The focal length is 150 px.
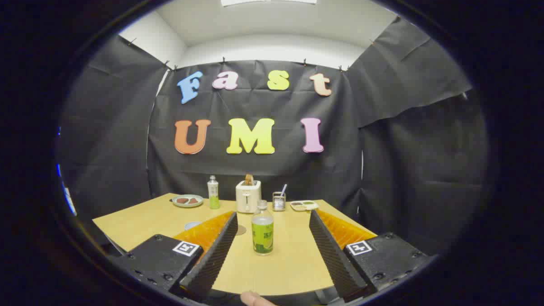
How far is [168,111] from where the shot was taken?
39.60 inches

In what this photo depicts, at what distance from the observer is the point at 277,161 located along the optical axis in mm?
1033

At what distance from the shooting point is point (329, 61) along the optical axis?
1.178 m

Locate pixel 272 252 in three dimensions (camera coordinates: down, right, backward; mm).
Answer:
(337, -1, -330)

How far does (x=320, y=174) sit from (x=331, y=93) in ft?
2.684

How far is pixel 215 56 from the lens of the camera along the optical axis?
44.74 inches

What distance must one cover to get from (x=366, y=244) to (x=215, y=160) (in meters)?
1.055

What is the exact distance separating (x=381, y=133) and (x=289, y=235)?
92.6 cm

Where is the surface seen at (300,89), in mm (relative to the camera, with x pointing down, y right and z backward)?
(-636, 248, -1136)

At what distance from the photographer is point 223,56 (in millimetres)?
1135

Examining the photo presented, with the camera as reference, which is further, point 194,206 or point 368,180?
point 368,180

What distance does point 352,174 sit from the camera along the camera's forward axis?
1.010 metres

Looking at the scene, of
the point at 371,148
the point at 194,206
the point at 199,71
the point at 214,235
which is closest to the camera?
the point at 214,235

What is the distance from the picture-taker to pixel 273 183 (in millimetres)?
1011

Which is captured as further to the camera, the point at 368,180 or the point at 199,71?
the point at 199,71

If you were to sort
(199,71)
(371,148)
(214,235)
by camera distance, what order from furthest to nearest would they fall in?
(199,71) > (371,148) > (214,235)

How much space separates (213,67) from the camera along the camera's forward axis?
111.3cm

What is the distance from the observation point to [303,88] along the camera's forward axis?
1.137 m

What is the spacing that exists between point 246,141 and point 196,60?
51.06 inches

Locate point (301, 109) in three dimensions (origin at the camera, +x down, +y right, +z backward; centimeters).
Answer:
(-39.9, 23.3, -110.4)

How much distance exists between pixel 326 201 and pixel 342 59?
68.38 inches

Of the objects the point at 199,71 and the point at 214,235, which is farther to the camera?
the point at 199,71

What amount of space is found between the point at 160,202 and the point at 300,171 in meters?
1.006
